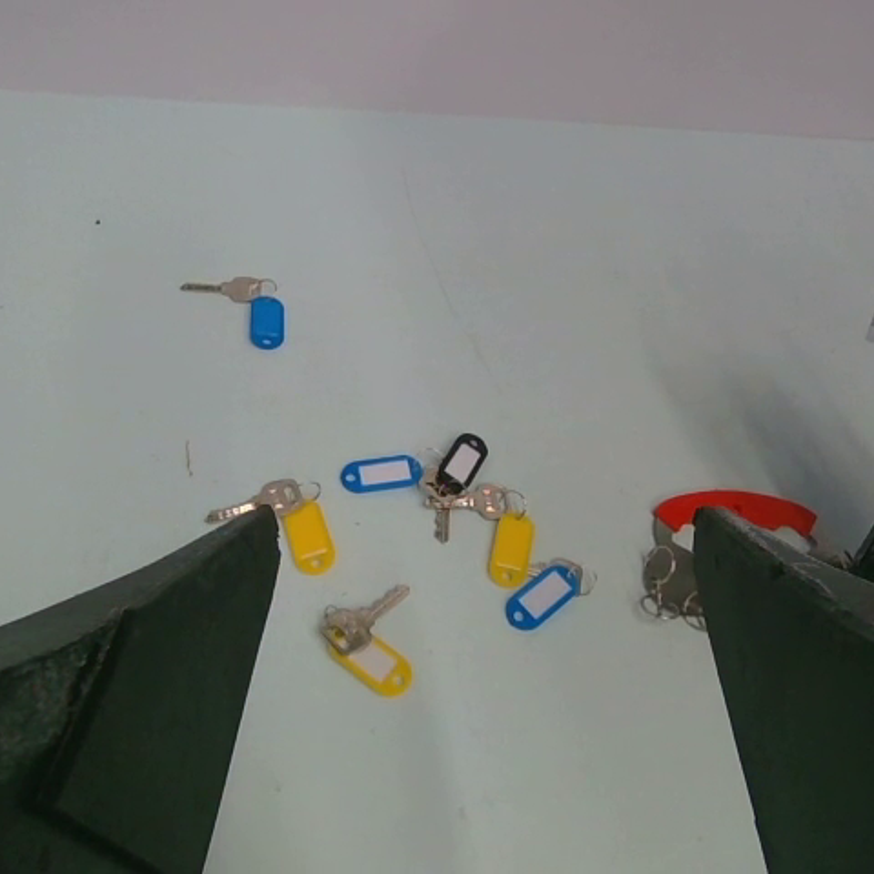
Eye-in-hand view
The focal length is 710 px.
Question: Which side of the fingers is the yellow-tagged key at [377, 663] on, and how far over in inches? Answer in JSON. Use signs: + is right.
Answer: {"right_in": -2.2}

Question: Test item: indicate whether the smooth yellow plastic tag at [510, 556] is located left or right of the gripper. Answer in JSON.
Answer: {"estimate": "right"}

Question: How far is the smooth yellow plastic tag at [510, 556] in front of your fingers, counting only the gripper's forward direction in inches? Answer in JSON.
Answer: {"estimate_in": 5.1}

Question: Along the gripper's forward direction, how far do the fingertips have left to the yellow-tagged key at [377, 663] in inches? Answer in JSON.
Answer: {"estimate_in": 2.4}

